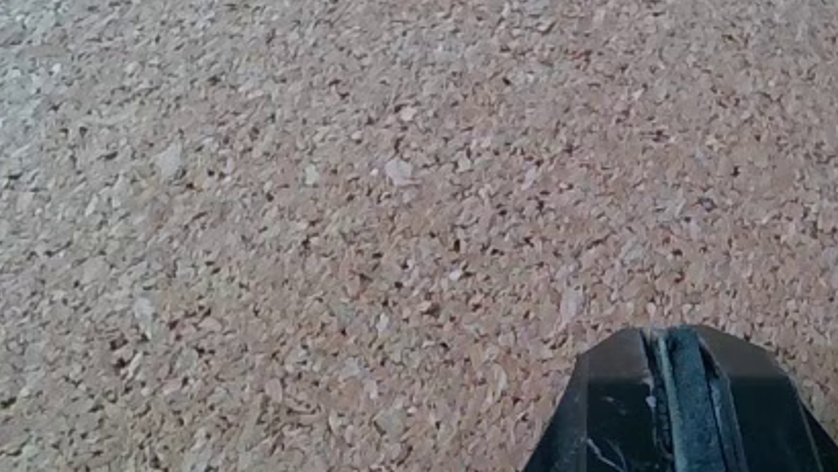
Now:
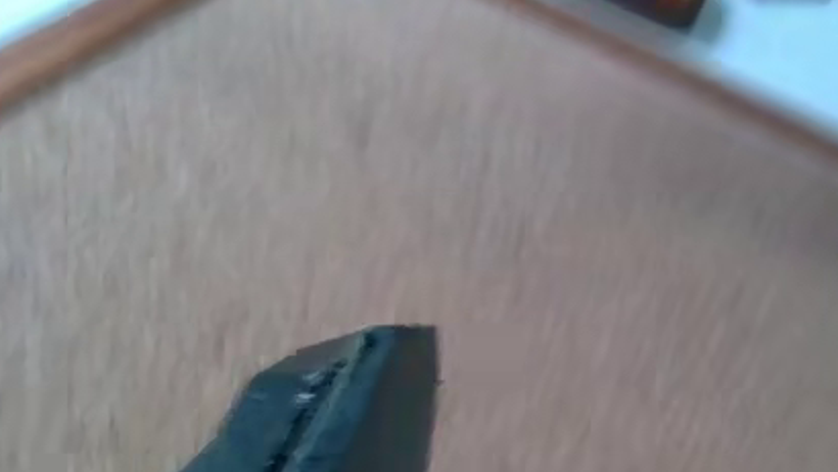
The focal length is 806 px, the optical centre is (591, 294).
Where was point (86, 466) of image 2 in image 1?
[62, 97]
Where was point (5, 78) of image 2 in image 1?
out of view
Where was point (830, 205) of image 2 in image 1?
out of view
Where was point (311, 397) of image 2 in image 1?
on the gripper
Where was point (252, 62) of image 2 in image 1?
out of view
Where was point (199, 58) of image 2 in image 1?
out of view
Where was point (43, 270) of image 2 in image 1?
out of view
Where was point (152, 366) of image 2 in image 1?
out of view
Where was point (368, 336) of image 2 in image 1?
on the gripper
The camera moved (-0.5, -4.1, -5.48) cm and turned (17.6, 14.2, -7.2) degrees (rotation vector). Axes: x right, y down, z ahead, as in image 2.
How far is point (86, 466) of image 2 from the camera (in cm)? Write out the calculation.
Match in image 1: (62, 97)
Lens distortion: too large to triangulate
Estimated depth ≈ 15.5 cm
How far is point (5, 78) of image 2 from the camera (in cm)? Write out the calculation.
Match in image 1: out of view, so can't triangulate
Estimated depth ≈ 21.4 cm
